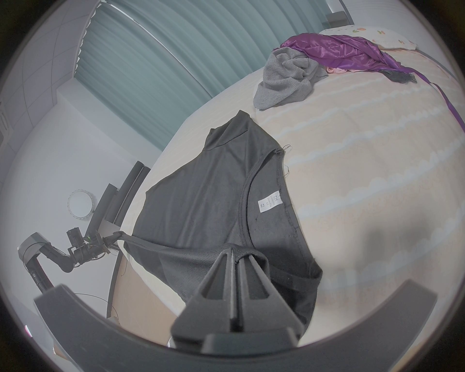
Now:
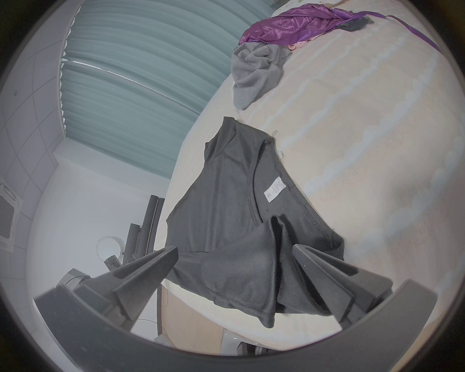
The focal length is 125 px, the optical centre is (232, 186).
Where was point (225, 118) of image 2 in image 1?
[240, 111]
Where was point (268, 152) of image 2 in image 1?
[274, 162]
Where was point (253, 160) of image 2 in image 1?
[256, 165]
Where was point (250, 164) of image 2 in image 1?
[251, 168]
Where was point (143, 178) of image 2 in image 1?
[135, 142]
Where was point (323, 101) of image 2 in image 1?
[343, 135]
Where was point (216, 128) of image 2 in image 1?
[226, 118]
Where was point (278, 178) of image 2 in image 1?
[277, 192]
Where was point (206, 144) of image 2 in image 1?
[211, 130]
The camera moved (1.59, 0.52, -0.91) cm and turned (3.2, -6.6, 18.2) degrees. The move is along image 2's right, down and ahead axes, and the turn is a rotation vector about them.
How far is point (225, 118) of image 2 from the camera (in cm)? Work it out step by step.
In image 1: (240, 111)
Lens distortion: too large to triangulate
Depth ≈ 31.5 cm
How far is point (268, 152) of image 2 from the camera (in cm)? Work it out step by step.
In image 1: (274, 162)
Lens distortion: small
Corrected for the turn = (274, 162) rotated by (-3.2, 6.6, -18.2) degrees = (281, 154)
Shift in x = 281 - 268 = 13 px
Pixels from centre = 281 - 232 = 49 px
Depth = (focal length · move right - pixels from centre · move ahead) / shift = (125 · 1.59 - 49 · (-0.91)) / 13 = (198.75 - (-44.59)) / 13 = 243.34 / 13 = 18.7 cm
